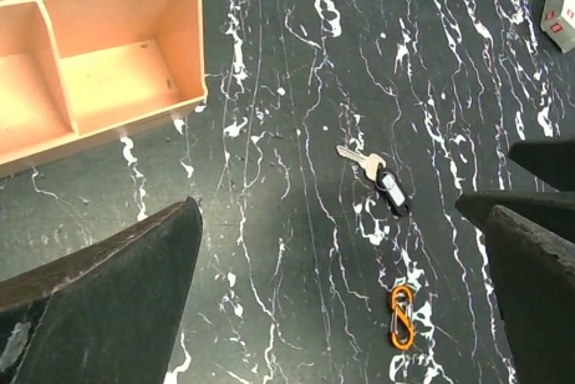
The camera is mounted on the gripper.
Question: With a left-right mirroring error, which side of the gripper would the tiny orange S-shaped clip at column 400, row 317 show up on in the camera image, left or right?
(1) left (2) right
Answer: 1

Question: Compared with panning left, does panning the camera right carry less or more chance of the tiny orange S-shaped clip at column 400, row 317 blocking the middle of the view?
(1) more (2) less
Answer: 1

